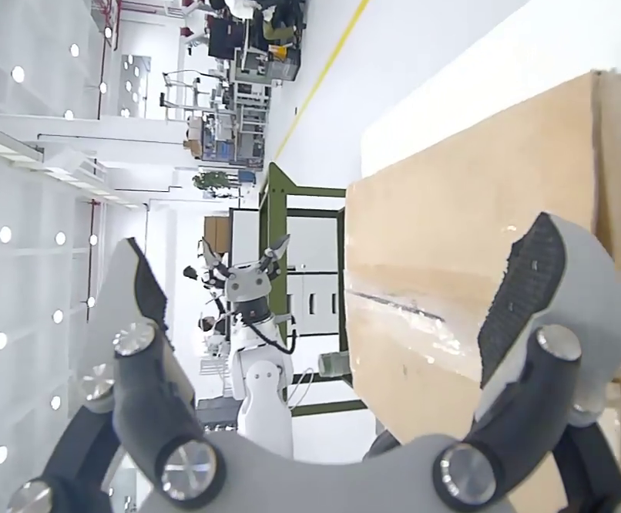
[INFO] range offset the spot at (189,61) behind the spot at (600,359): 562.4 centimetres.
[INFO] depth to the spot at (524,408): 6.5 centimetres.
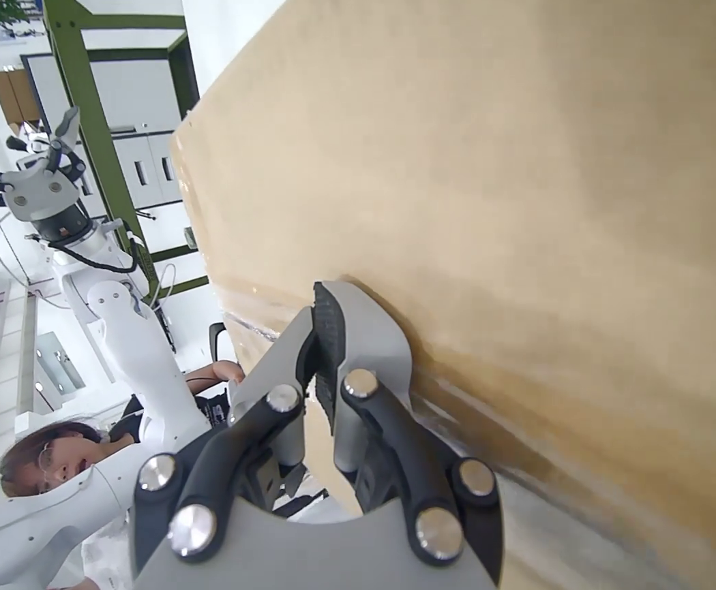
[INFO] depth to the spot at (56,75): 108.6 centimetres.
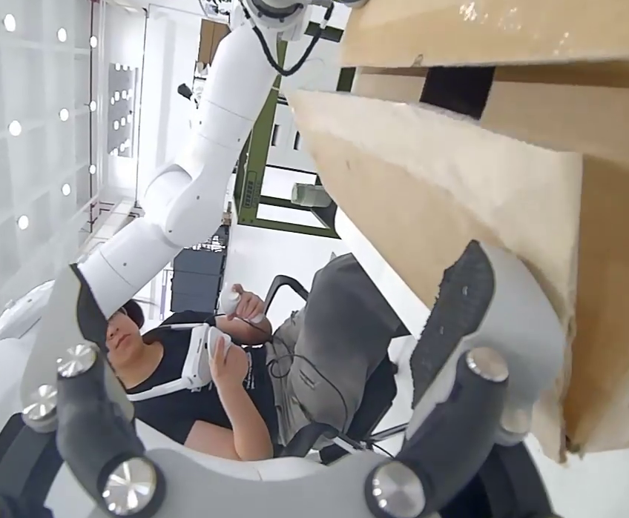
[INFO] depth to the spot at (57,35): 491.5 centimetres.
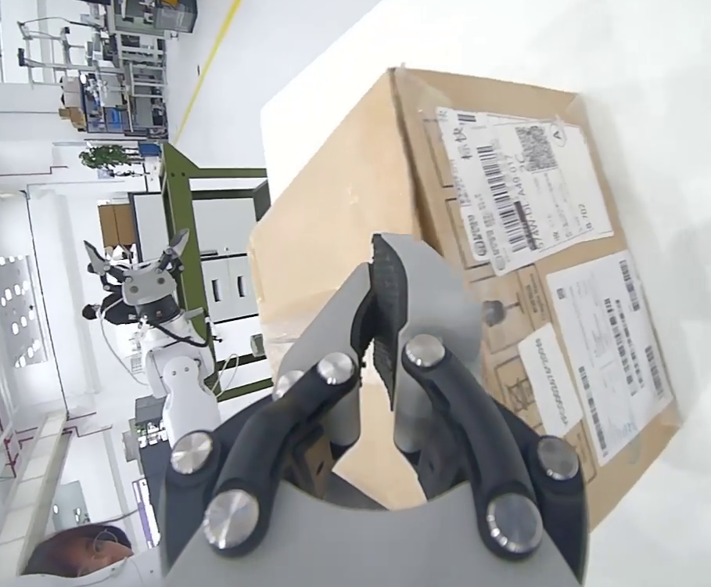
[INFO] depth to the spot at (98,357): 591.3 centimetres.
